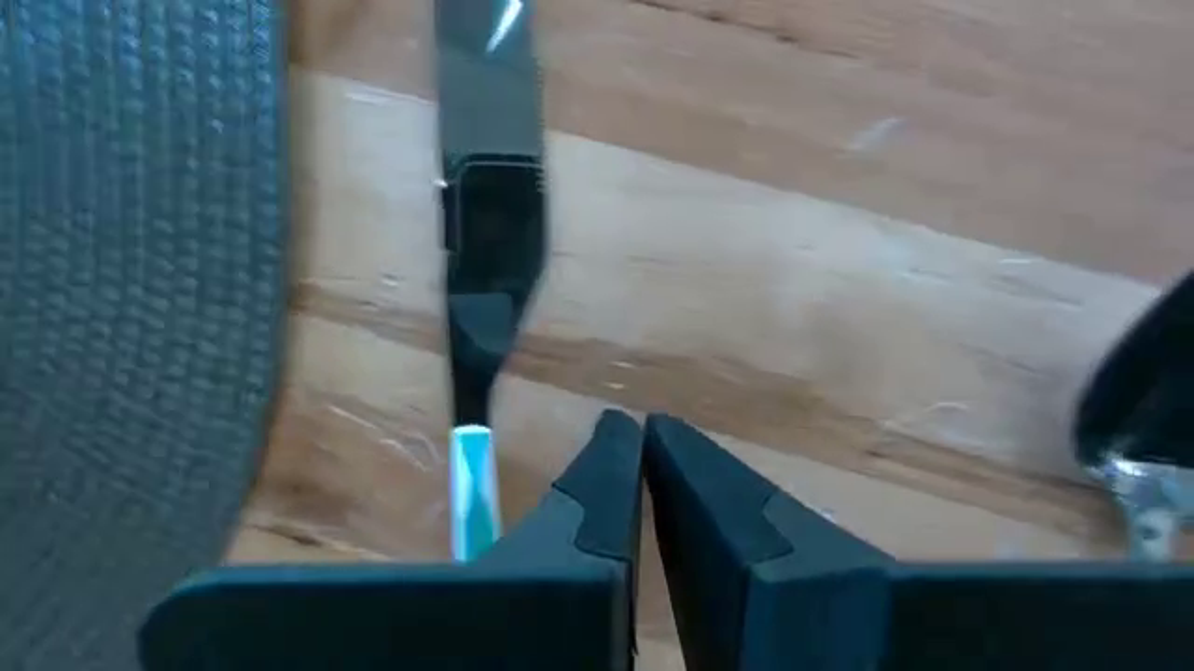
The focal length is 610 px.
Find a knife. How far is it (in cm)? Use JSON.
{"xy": [487, 66], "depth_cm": 10.2}
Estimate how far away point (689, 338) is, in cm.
10.7
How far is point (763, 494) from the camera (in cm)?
7.2
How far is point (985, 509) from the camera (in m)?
0.106
